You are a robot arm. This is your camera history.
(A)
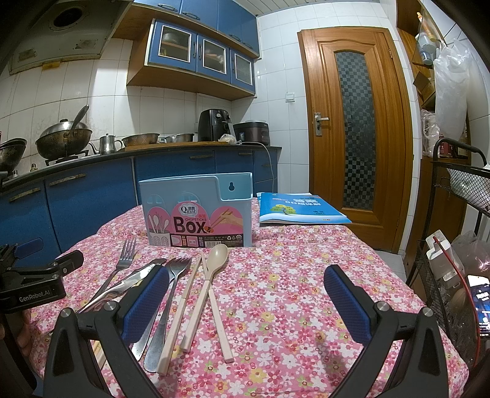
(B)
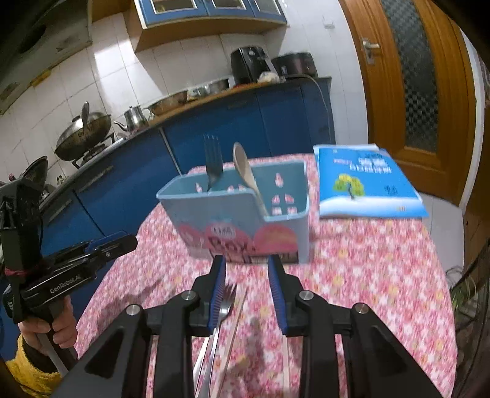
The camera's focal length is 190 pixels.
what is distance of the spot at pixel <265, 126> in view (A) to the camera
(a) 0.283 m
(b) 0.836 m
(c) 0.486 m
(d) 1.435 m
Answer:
(d)
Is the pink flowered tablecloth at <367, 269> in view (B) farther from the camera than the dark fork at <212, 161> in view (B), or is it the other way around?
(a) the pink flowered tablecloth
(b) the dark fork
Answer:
(b)
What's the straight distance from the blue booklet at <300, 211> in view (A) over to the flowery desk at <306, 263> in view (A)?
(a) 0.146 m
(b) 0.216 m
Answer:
(b)
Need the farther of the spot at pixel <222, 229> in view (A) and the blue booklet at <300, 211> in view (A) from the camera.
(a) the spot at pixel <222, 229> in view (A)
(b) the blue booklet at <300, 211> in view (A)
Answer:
(b)
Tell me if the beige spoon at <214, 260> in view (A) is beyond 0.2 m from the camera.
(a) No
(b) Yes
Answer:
(b)
